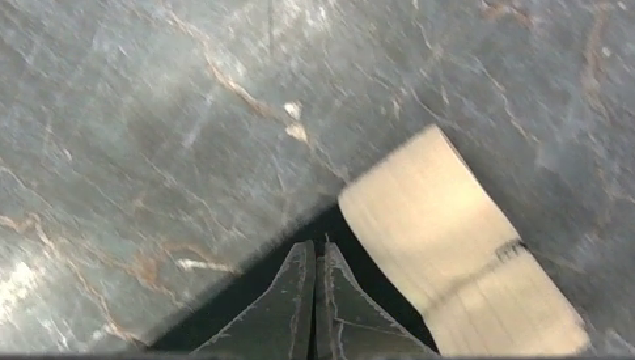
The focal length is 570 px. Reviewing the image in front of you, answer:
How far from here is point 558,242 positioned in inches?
6.54

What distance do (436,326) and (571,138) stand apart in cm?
6.6

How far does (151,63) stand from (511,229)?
122 millimetres

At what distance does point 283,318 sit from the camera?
0.092 meters

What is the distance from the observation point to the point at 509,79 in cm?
16.2

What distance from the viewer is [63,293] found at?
20.6cm

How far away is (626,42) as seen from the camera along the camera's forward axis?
0.505 ft

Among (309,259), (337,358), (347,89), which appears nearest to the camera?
(337,358)

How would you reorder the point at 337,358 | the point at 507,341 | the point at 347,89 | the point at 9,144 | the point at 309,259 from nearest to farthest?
the point at 337,358, the point at 309,259, the point at 507,341, the point at 347,89, the point at 9,144

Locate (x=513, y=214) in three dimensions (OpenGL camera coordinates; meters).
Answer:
(0.058, -0.010, -0.168)

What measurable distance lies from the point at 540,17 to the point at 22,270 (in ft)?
0.639

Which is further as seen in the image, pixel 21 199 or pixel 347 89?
pixel 21 199

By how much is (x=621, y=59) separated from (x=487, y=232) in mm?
61

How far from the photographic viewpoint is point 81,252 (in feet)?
0.661

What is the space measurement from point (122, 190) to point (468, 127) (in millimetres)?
116

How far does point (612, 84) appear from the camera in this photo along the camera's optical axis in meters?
0.156

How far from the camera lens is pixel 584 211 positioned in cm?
16.3

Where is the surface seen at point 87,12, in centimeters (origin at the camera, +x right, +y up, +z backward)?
(-7.5, 5.5, -18.6)

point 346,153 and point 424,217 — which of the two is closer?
point 424,217

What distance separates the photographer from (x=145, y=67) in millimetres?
185

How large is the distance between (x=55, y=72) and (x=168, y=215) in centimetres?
6.2

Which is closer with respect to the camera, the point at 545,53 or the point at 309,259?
the point at 309,259

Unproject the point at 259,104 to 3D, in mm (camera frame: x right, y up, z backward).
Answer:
(-18, 24, -179)
